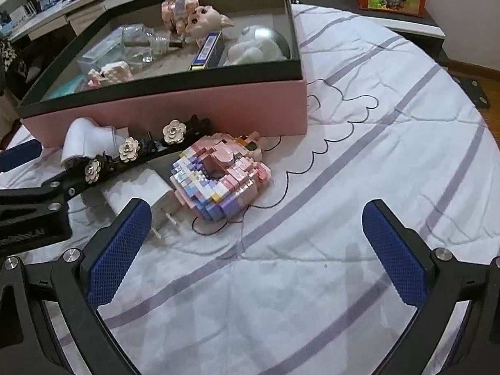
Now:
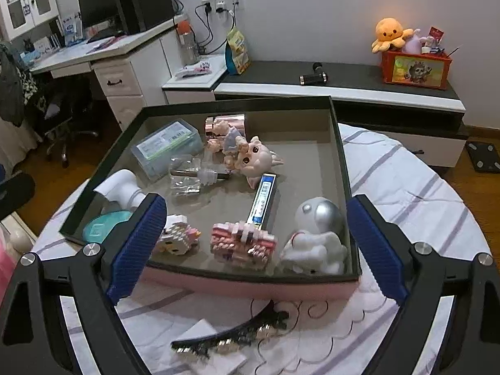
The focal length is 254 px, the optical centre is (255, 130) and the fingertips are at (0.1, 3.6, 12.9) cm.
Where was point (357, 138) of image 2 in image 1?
[314, 9]
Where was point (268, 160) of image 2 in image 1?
[216, 20]
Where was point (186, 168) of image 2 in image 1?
[140, 39]
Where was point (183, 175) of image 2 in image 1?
[137, 45]
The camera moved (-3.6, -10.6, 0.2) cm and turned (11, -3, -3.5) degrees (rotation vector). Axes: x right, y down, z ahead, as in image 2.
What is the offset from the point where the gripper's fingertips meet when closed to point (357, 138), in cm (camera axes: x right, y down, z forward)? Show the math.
Same point in image 1: (314, 9)
Lens distortion: too large to triangulate
Estimated depth ≈ 32.8 cm
Right of the camera ≈ 14.0 cm
Down from the camera ≈ 1.1 cm
From the fingertips = (right, down, depth) - fingertips = (14.0, 1.1, 32.8) - (0.1, 3.6, 12.9) = (13.9, -2.5, 19.9) cm
Is that point where the fingertips would close? no
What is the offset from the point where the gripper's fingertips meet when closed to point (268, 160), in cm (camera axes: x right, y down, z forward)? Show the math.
Same point in image 1: (216, 20)
Lens distortion: too large to triangulate
Estimated depth ≈ 27.6 cm
Right of the camera = (x - centre x) · depth / focal length = (268 - 255) · 27.6 / 254 = 1.4 cm
Down from the camera = (y - centre y) · depth / focal length = (160 - 130) · 27.6 / 254 = 3.3 cm
From the fingertips = (right, down, depth) - fingertips = (1.4, 3.3, 27.6) - (0.1, 3.6, 12.9) = (1.3, -0.3, 14.7) cm
Is that point where the fingertips would close? no
